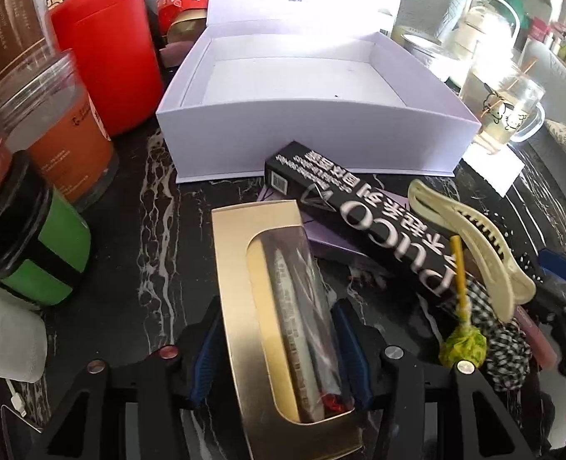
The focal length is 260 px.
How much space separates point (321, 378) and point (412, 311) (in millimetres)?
79

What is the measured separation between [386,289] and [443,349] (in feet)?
0.159

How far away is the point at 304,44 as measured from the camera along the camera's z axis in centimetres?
26.7

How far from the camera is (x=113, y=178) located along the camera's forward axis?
0.170 meters

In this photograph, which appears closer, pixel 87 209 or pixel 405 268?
pixel 405 268

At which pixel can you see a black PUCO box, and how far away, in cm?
(367, 222), 11.3 cm

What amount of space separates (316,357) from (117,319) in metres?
0.113

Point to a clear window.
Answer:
(302,316)

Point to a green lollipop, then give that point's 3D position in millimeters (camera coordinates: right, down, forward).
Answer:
[463, 342], at (89, 54, 93)

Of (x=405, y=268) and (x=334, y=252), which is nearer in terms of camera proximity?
(x=405, y=268)

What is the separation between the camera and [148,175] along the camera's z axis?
0.172 m

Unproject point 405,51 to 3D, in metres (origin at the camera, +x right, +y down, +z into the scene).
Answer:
(0.136, -0.199, 0.208)

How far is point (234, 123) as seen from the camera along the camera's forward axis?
13.3 cm

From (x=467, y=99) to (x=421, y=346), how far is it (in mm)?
238

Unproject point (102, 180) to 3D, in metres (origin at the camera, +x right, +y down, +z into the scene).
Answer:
(-0.138, -0.039, 0.158)

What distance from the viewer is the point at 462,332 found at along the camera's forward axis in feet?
0.313

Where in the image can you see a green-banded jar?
[30,255]

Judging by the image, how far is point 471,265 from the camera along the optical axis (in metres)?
0.119

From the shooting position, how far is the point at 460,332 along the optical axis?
0.097 meters

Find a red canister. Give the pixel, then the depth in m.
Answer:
(109, 51), 0.130 m

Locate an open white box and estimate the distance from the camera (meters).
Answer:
(305, 134), 0.144 meters

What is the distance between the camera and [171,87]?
5.28 inches

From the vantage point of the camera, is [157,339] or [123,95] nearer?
[157,339]
